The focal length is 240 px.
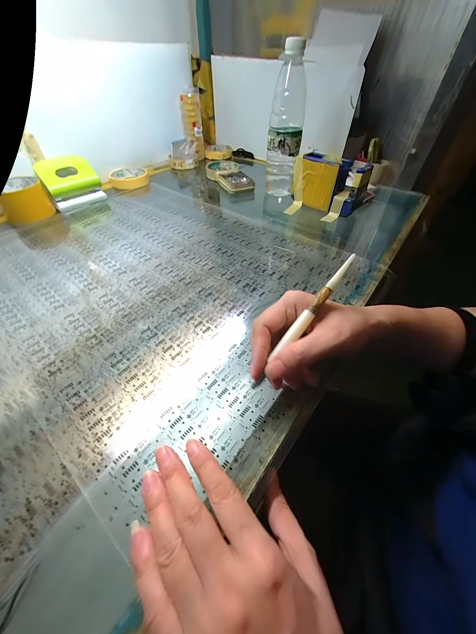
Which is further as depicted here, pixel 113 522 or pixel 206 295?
pixel 206 295

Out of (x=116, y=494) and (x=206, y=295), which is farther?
(x=206, y=295)

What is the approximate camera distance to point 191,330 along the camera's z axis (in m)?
0.266

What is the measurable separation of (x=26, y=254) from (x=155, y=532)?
431mm

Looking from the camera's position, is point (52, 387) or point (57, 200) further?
point (57, 200)

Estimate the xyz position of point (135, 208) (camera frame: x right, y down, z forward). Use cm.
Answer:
(-20.9, -22.2, 49.4)

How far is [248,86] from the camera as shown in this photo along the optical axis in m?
0.578

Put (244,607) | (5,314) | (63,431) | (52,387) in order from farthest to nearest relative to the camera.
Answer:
(5,314) > (52,387) > (63,431) > (244,607)

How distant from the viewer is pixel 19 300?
0.997 feet

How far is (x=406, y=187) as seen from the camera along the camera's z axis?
536 millimetres

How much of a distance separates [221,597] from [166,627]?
0.030m

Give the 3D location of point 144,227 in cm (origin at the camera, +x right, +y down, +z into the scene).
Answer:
(-16.9, -16.1, 43.5)

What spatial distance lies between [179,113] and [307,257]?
0.637 meters

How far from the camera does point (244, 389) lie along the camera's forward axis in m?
0.218

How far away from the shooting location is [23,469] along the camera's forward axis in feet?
0.579

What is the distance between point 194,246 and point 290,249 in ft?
0.505

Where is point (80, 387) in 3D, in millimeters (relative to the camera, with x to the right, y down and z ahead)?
(-145, 64, 221)

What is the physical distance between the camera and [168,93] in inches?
25.70

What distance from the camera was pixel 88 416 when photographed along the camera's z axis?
0.664 feet

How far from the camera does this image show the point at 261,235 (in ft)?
1.356

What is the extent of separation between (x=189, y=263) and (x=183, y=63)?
61.4 cm

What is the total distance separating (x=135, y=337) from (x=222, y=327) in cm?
9.5

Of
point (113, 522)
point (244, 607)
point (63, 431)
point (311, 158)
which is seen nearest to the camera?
point (244, 607)
